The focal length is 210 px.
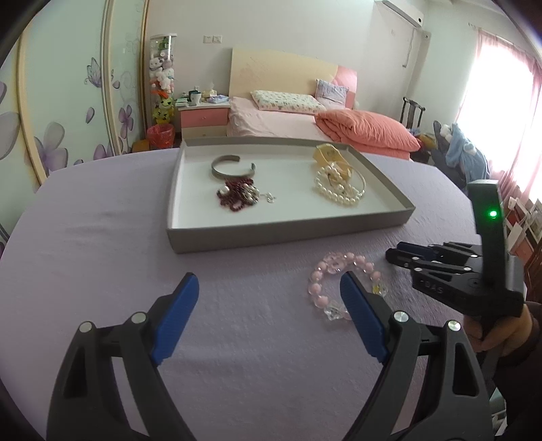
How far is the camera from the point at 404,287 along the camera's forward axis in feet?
0.652

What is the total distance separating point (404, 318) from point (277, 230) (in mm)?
148

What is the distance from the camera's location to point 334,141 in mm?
1337

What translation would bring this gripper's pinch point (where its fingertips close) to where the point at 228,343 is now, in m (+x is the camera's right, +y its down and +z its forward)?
(-0.032, 0.060, 0.010)

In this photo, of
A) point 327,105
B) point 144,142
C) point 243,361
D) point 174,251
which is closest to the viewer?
point 243,361

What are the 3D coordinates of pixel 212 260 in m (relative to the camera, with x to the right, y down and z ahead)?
(-0.056, 0.038, 0.195)

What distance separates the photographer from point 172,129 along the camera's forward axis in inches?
62.06

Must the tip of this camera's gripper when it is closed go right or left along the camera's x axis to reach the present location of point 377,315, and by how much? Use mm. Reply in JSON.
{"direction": "right", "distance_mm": 46}

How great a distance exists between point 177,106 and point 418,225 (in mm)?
1924

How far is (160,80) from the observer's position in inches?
53.25

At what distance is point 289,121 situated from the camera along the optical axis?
1485 mm

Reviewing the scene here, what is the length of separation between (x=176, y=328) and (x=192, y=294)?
0.026 m

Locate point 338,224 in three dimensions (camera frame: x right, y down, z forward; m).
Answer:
(0.076, 0.003, 0.224)

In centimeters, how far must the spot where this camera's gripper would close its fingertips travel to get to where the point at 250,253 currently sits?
7.9

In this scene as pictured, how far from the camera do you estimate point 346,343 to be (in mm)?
150

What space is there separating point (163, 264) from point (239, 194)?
0.125 metres

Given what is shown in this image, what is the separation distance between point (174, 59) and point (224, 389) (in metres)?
2.298

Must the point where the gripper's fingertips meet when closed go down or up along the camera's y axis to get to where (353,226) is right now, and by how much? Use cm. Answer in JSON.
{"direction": "up", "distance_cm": 2.9}

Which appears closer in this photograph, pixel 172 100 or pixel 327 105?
pixel 172 100

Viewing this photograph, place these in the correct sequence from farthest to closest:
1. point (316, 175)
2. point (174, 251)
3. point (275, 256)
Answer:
point (316, 175)
point (275, 256)
point (174, 251)

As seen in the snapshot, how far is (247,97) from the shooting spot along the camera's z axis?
186.5 cm

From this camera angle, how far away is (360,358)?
13.9 centimetres

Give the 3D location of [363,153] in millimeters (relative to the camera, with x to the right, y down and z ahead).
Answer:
(238, -172, 472)

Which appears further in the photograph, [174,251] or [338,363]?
[174,251]

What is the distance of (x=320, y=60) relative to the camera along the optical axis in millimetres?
1736

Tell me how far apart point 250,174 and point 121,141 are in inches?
57.77

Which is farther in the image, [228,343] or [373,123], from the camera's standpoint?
[373,123]
